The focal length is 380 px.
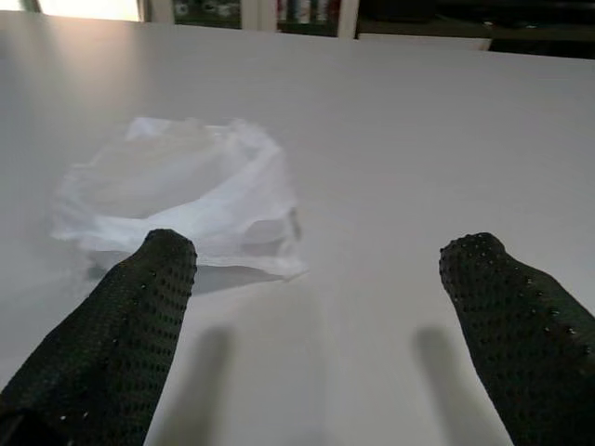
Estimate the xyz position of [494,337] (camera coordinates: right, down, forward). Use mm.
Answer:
(40, 25, 78)

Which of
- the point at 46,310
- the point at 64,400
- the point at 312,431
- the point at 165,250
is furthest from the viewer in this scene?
the point at 46,310

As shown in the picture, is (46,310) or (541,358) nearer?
(541,358)

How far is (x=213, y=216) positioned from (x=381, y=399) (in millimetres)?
95

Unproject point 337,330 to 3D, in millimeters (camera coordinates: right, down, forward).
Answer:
(14, 39, 133)

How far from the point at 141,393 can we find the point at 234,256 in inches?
3.62

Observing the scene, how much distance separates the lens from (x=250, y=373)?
119 millimetres

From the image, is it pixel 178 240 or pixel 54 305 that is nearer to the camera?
pixel 178 240

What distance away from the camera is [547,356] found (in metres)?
0.064

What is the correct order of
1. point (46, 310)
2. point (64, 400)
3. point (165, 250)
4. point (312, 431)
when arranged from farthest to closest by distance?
1. point (46, 310)
2. point (312, 431)
3. point (165, 250)
4. point (64, 400)

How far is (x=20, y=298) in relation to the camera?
5.35 inches

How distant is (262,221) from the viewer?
0.171m

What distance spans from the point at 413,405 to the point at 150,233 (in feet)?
0.297

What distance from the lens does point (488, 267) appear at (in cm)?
8.4

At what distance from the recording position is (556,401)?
0.206 feet

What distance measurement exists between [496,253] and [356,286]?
0.228ft

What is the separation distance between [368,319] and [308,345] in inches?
0.99

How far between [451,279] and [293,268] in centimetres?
7.4

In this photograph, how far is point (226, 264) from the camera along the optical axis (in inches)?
6.08

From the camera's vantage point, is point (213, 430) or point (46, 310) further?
point (46, 310)

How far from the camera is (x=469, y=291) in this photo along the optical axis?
0.288 feet

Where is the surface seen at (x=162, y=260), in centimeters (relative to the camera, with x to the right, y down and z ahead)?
(-2.9, 0.9, 8.0)

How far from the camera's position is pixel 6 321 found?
5.04 inches
